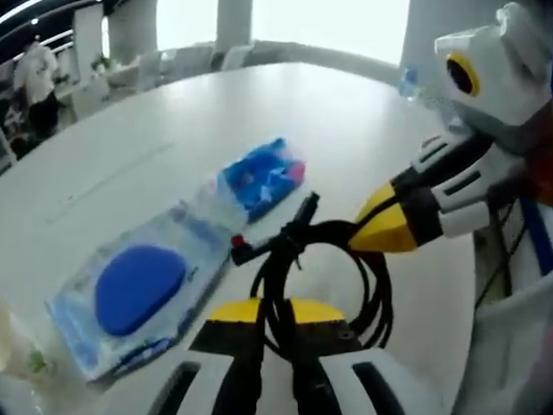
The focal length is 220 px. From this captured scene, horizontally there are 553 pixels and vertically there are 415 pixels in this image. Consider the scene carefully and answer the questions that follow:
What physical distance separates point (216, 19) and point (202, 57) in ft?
3.095

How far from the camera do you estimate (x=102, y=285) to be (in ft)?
0.519

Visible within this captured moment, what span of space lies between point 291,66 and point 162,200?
1.467m

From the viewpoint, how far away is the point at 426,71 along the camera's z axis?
131.4 cm

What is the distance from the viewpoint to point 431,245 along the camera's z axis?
0.245m

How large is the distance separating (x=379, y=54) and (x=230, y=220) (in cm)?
221.9

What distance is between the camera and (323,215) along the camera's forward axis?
0.275m

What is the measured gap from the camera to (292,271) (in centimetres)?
21.4

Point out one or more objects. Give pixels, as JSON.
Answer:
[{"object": "coiled black cable", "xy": [332, 273]}]

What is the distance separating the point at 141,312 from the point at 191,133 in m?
0.374

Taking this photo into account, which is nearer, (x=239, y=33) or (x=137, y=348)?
(x=137, y=348)

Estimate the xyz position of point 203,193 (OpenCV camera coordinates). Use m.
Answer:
(-0.099, -0.019, 0.290)

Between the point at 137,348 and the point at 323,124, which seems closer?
the point at 137,348

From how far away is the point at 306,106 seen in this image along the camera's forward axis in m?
0.600

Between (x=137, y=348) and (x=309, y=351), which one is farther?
(x=137, y=348)

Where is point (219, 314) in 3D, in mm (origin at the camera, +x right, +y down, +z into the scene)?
(-25, 46, 85)

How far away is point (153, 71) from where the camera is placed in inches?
73.43

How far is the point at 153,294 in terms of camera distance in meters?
0.169
